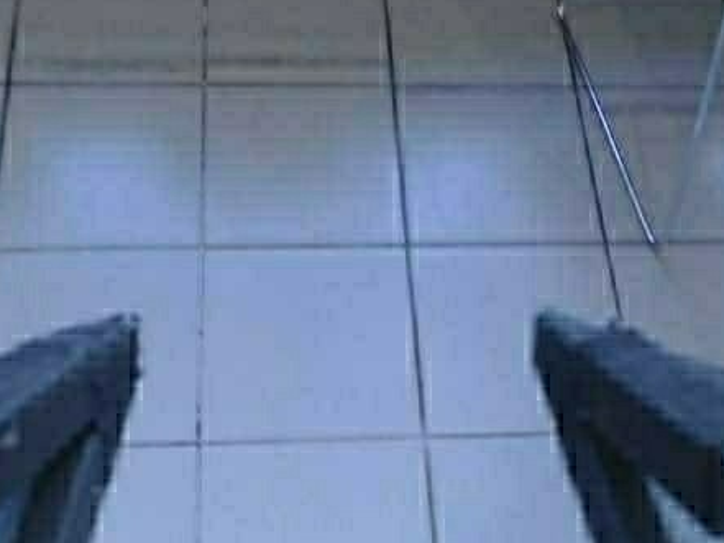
estimated 3D distance, the spot at pixel (158, 332) to the spot at pixel (227, 86) - 1.3 ft
estimated 3D distance, the spot at pixel (389, 191) to the spot at pixel (235, 287) - 0.9 ft
estimated 3D distance, the spot at pixel (422, 86) to the spot at pixel (536, 23) - 0.7 ft
the spot at pixel (227, 86) distance from viewpoint - 5.1 ft
the spot at pixel (150, 420) range from camera - 4.4 ft
the spot at pixel (235, 287) depth from viewpoint - 4.7 ft
camera-to-spot at pixel (422, 86) distance - 5.2 ft
more distant: the spot at pixel (536, 23) or the spot at pixel (158, 332) - The spot at pixel (536, 23)
